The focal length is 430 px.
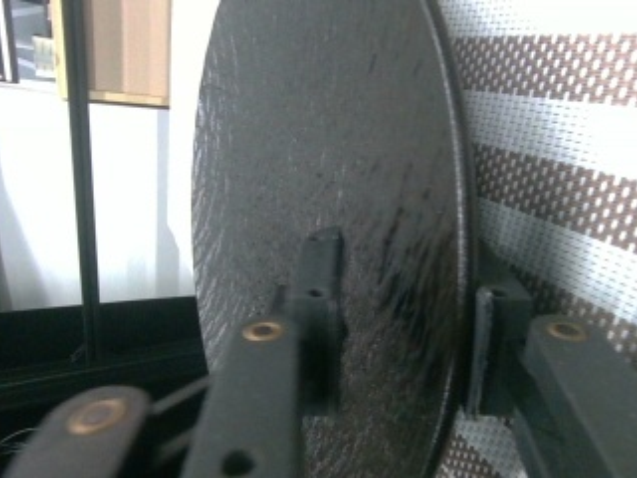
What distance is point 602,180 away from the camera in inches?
2.85

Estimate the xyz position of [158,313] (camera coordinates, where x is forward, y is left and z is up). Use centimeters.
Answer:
(134.1, 48.4, -22.7)

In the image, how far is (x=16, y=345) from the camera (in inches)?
46.54

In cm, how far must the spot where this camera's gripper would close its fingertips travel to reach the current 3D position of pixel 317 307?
4.1

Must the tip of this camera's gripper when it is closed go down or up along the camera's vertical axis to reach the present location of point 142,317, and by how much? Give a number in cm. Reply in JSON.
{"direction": "down", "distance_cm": 22.7}

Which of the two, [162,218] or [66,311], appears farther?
[162,218]

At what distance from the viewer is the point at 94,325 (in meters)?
1.210

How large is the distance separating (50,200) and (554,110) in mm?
1463

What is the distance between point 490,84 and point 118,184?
1.437 metres

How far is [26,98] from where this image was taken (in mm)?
1194

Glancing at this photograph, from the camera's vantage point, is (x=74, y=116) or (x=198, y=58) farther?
(x=74, y=116)

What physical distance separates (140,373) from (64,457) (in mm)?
1322

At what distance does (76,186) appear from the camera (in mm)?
1066

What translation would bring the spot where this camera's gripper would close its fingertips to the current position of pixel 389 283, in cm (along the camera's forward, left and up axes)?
(-2.4, 0.2, -0.2)

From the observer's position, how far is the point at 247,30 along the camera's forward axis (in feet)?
0.579

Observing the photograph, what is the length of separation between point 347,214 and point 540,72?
0.053 m

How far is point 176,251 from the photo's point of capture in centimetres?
150.4

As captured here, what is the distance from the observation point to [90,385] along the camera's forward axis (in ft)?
3.857

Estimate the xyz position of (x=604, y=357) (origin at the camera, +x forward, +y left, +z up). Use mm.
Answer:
(58, -40, -17)

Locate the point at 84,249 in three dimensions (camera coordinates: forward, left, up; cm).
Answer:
(112.4, 58.8, -2.8)

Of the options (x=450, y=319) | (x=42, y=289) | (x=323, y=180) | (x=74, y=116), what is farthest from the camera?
(x=42, y=289)

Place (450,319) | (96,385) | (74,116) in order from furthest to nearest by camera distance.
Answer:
(96,385) → (74,116) → (450,319)

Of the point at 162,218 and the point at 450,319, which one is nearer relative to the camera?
the point at 450,319

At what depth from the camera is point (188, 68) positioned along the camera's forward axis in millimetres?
344

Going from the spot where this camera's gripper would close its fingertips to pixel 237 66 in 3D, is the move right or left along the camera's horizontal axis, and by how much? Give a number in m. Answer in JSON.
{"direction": "left", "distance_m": 0.051}

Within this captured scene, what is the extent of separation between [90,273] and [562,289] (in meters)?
1.244

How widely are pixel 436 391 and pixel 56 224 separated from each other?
1.475 meters
